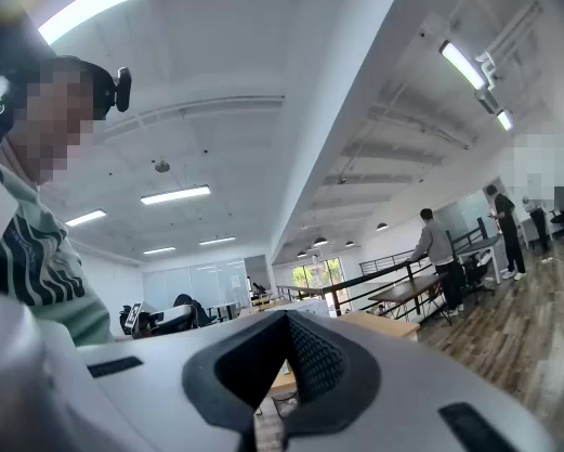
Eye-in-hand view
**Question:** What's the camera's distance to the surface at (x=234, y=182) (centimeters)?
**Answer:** Depth: 390.8 cm.

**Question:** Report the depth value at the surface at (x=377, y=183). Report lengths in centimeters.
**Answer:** Roughly 520.2 cm.

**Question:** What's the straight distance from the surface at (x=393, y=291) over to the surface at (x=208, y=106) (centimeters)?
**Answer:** About 340.6 cm, straight-line.

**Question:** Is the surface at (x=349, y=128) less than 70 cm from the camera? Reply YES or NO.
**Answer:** NO.

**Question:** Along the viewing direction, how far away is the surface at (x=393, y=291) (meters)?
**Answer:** 1.768 m.

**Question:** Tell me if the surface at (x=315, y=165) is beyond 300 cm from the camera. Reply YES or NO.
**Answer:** NO.

